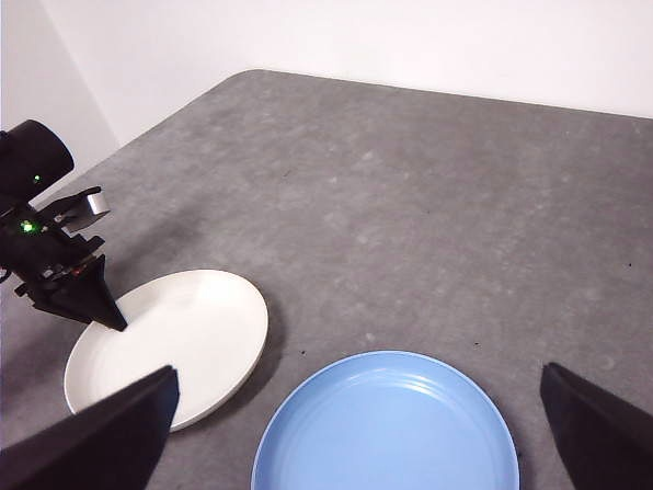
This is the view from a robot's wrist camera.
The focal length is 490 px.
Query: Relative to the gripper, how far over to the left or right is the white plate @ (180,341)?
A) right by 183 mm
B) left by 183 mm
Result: B) left by 183 mm
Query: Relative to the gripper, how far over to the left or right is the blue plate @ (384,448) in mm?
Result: Right by 19 mm.
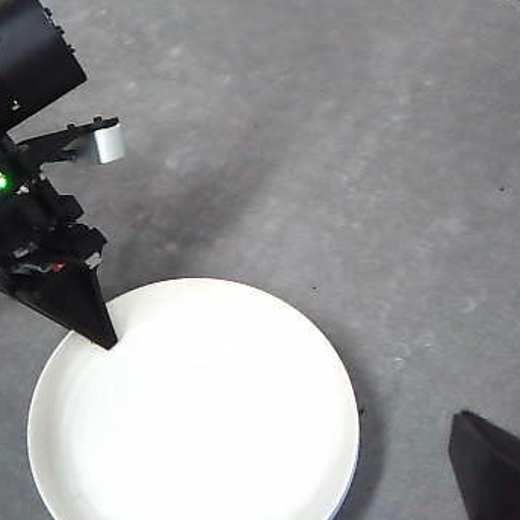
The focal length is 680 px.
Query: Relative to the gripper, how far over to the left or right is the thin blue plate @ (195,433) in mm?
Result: Left by 3 mm.
